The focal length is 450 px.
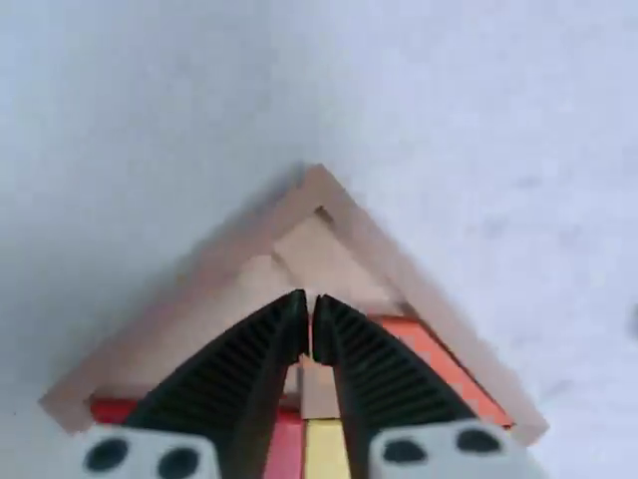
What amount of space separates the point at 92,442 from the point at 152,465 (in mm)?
12

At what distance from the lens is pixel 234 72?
0.15 meters

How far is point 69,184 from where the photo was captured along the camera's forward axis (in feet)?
0.48

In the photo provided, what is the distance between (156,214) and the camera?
0.486 feet

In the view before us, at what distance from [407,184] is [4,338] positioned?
142 mm

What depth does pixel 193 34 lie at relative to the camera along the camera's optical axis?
5.75 inches

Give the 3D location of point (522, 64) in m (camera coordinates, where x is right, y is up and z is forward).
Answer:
(0.067, 0.061, 0.157)

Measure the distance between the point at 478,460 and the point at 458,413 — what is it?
0.039ft

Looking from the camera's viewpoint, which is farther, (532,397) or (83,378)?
(532,397)

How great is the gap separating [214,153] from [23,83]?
6.3 cm

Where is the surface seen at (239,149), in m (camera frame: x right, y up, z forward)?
(-0.030, 0.030, 0.150)

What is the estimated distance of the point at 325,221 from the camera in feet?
0.49

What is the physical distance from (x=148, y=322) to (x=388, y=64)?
11.5 centimetres

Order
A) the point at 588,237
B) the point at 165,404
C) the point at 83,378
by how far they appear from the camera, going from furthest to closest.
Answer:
the point at 588,237 > the point at 83,378 > the point at 165,404

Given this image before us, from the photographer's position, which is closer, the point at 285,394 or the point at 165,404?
the point at 165,404

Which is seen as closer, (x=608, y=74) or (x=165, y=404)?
(x=165, y=404)

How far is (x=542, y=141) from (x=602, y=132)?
0.074ft

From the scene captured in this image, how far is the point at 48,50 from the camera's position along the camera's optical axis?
5.59 inches

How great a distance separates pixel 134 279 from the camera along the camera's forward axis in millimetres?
148

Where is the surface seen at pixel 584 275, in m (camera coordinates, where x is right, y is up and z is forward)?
(0.091, -0.013, 0.162)

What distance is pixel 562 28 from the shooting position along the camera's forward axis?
0.16 meters

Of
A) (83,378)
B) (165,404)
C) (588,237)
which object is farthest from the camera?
(588,237)

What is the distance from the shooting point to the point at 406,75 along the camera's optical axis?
153 millimetres
